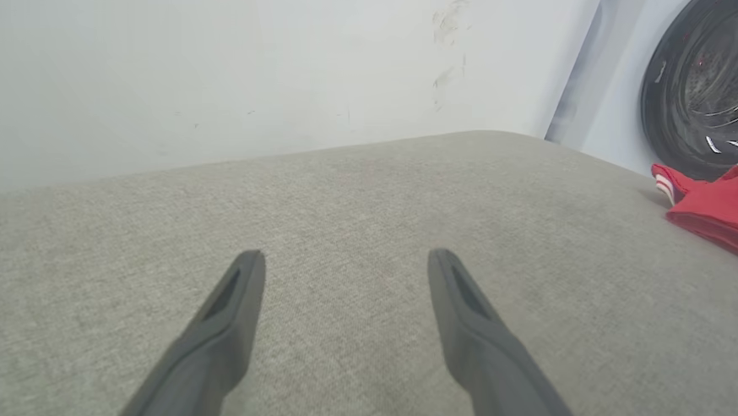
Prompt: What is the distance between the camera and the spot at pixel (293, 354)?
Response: 14.4 centimetres

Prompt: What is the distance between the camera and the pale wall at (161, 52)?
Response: 41.8 centimetres

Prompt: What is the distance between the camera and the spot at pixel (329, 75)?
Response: 56.7 centimetres

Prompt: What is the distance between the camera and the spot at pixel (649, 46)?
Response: 88.3 centimetres

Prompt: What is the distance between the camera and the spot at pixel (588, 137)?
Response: 98.7 centimetres

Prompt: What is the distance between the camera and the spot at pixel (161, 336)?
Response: 14.0 centimetres

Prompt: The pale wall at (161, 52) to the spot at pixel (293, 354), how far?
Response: 39.0 centimetres

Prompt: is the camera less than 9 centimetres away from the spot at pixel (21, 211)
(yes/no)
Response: no

